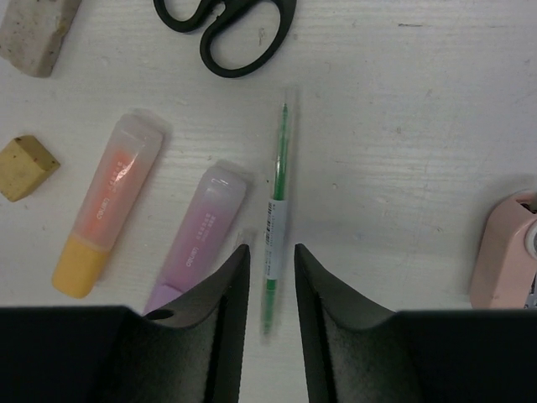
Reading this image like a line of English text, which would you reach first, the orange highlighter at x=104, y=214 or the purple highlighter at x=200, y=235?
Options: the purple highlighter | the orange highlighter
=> the orange highlighter
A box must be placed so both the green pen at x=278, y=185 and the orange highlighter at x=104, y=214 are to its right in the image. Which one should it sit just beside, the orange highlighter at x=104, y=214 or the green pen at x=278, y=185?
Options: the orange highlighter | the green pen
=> the orange highlighter
